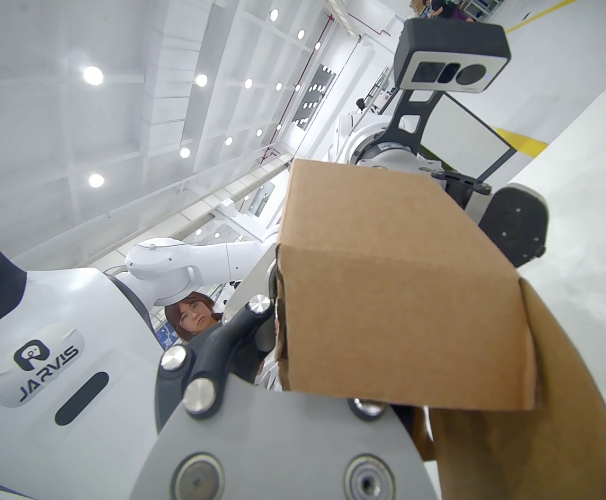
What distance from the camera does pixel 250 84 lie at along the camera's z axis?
17.366 ft

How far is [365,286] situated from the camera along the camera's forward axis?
0.227 ft

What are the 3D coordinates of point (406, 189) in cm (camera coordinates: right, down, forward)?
(5.5, -2.3, 11.3)

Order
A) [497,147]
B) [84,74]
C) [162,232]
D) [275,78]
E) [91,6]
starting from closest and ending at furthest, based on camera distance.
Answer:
[497,147], [91,6], [84,74], [162,232], [275,78]

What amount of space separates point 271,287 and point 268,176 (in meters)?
6.903

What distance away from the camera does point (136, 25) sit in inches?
117.00

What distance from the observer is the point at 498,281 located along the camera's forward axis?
2.70 inches

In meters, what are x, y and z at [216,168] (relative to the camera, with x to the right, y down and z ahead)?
(-2.269, -1.856, 6.172)

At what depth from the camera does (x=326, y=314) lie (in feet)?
0.211

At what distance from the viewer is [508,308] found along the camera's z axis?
65 mm

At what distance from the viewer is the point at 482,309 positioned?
0.066 metres

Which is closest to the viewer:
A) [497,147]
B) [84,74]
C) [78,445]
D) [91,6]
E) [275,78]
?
[78,445]

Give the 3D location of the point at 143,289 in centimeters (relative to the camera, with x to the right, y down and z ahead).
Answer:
(-29.6, 10.3, 41.8)

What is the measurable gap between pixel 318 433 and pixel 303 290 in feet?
0.115

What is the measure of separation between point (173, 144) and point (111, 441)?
544.5cm

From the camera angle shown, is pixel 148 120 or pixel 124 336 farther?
pixel 148 120

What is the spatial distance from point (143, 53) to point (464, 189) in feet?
16.099

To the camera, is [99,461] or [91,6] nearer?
[99,461]

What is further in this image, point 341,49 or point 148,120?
point 341,49

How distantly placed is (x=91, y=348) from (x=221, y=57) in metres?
5.304

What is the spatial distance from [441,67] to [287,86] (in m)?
7.438

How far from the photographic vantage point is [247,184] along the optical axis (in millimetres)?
6612

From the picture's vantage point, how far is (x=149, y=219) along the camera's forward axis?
16.561ft
